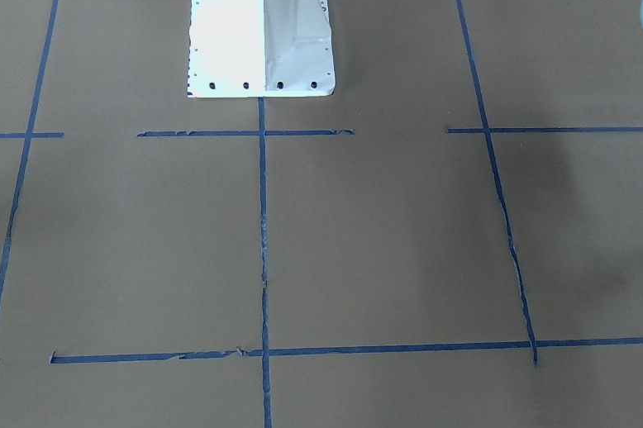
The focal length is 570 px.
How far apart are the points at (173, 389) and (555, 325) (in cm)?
57.9
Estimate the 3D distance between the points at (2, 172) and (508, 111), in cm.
88.4
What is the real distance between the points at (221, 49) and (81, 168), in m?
0.340
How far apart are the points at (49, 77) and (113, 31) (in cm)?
15.3
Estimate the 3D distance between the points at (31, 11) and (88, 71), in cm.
19.1
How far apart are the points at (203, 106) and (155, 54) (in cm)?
15.2
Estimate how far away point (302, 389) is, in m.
0.814
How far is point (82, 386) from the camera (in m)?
0.807
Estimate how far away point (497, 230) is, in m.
0.937
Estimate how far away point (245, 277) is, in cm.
88.3
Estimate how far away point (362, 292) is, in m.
0.882
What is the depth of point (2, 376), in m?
0.806
